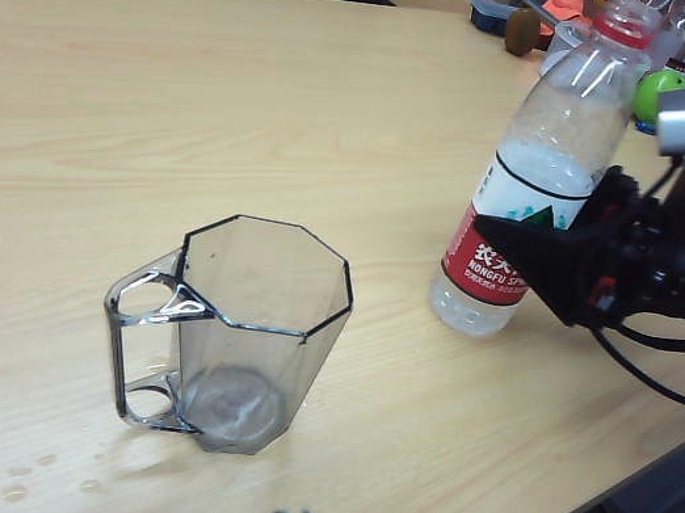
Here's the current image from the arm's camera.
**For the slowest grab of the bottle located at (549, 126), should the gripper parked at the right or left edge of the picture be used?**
left

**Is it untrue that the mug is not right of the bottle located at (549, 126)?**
no

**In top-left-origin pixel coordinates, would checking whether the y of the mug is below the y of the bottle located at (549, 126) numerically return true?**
no

